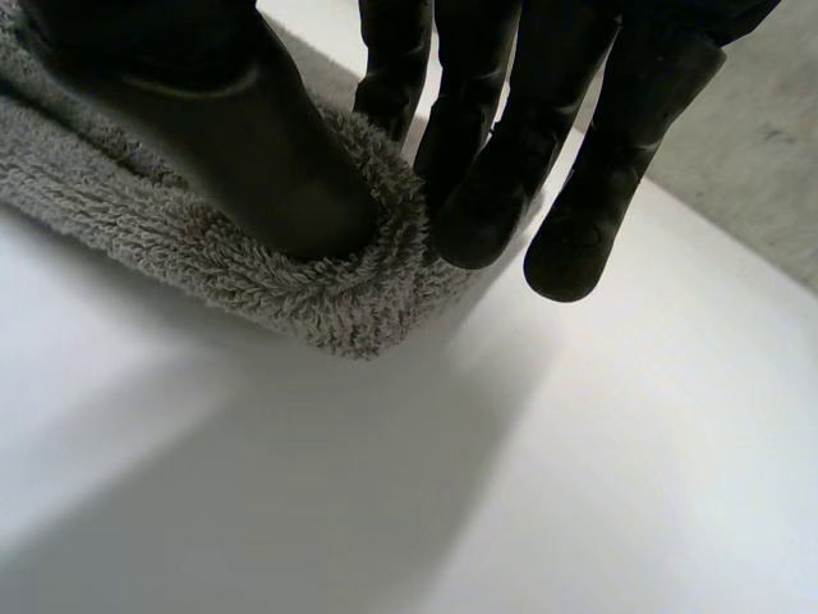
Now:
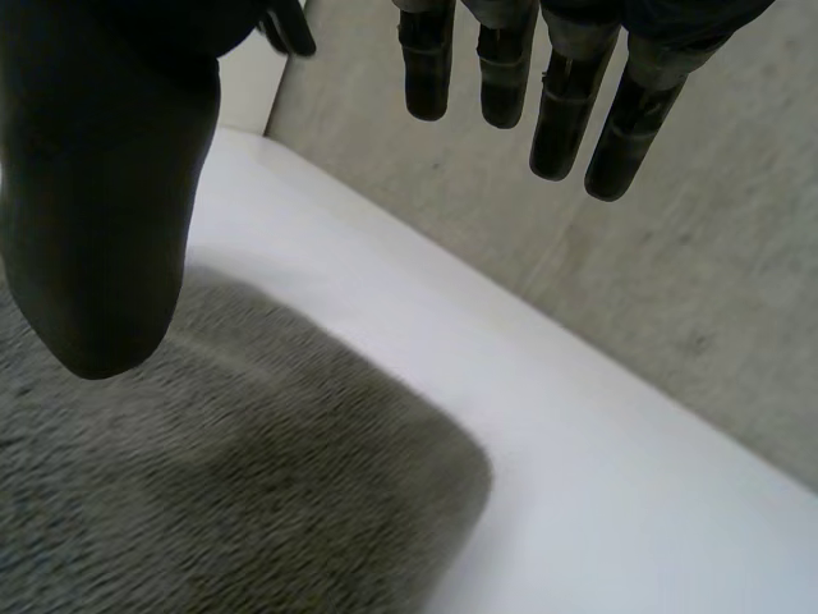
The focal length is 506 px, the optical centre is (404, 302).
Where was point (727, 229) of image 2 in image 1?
out of view
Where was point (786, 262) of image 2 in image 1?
out of view
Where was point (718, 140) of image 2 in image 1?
out of view
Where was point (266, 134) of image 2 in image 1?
out of view
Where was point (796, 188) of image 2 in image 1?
out of view
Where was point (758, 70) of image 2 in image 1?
out of view
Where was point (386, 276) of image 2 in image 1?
out of view
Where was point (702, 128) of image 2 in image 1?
out of view
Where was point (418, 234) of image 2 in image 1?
out of view
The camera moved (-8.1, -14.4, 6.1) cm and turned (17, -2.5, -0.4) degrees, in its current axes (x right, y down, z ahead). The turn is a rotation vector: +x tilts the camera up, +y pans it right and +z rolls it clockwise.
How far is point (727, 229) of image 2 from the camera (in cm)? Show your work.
In image 1: out of view, so can't triangulate
Depth by eye ≈ 55.3 cm
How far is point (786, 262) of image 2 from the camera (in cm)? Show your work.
In image 1: out of view, so can't triangulate
Depth by eye ≈ 52.6 cm
